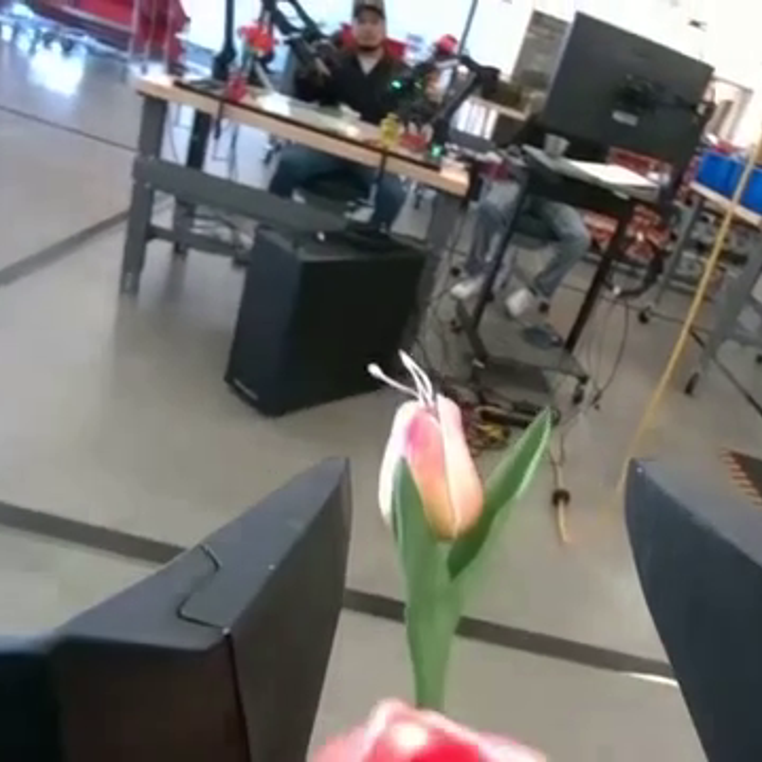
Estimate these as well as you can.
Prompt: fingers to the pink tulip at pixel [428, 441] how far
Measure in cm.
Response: 11cm.

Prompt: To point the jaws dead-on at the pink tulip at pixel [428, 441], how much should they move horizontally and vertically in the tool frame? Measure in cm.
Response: Left 1cm, down 4cm.

